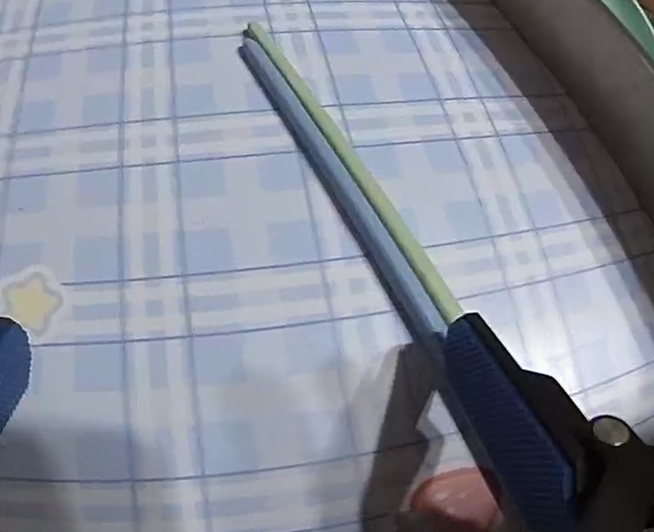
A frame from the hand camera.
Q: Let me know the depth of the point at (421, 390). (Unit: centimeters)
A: 13.0
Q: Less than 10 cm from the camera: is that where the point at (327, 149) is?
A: No
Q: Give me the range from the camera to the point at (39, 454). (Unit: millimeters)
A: 107
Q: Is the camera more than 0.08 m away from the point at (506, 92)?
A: Yes
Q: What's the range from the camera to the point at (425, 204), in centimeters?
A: 15.1
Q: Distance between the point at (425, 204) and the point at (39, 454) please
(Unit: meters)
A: 0.124
